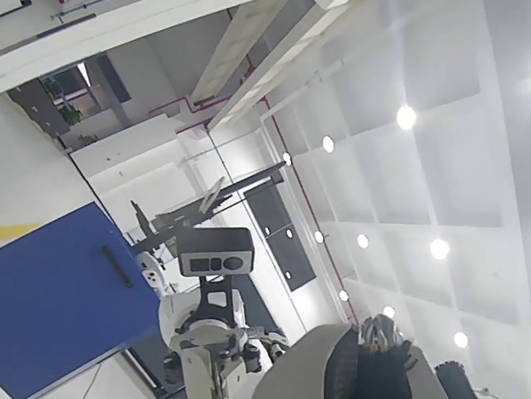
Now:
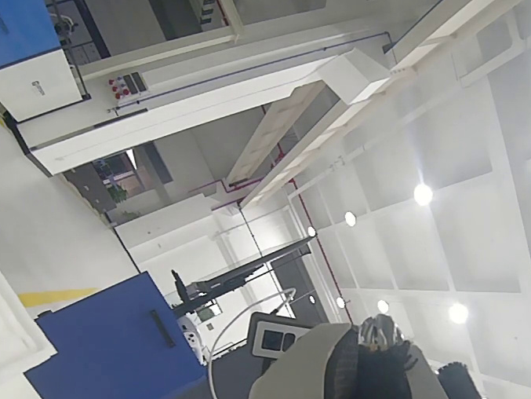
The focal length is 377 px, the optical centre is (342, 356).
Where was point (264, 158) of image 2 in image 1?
[232, 72]
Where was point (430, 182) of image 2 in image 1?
[414, 103]
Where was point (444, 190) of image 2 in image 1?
[428, 113]
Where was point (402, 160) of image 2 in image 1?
[384, 78]
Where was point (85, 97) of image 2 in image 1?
[25, 3]
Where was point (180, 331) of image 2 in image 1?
[138, 270]
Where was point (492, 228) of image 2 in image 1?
[477, 157]
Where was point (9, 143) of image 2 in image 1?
out of view
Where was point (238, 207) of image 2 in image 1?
[205, 130]
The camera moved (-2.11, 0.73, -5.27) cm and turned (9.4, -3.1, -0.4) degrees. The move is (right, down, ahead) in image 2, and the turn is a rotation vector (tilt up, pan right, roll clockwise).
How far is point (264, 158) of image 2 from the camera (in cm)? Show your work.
Same point in image 1: (232, 72)
Lens distortion: too large to triangulate
Depth by eye ≈ 691.4 cm
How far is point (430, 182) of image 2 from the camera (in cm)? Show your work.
Same point in image 1: (414, 103)
Lens distortion: too large to triangulate
Depth by eye ≈ 446.9 cm
